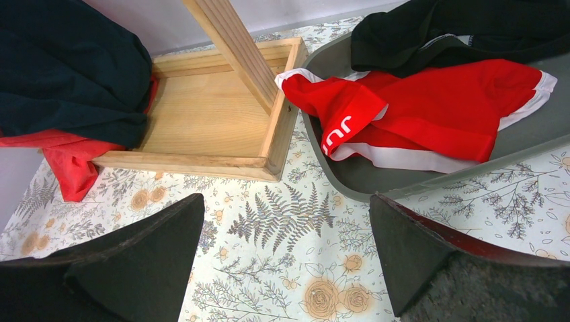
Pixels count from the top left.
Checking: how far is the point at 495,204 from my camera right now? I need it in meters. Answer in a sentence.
From the viewpoint of this photo, the point at 495,204 is 0.318 m away.
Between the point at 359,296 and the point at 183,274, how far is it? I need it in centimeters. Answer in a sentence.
The direct distance between the point at 183,274 and the point at 359,296 works out to 26.4 cm.
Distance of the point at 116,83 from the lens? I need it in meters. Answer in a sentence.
From where the picture was taken, the point at 116,83 is about 0.539 m away.
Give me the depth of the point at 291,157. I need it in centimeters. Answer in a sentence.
From the viewpoint of this photo, the point at 291,157 is 44.3 cm away.
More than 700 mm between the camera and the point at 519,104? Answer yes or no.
No.
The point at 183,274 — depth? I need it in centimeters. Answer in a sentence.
In this image, the depth of the point at 183,274 is roughly 12.1 cm.
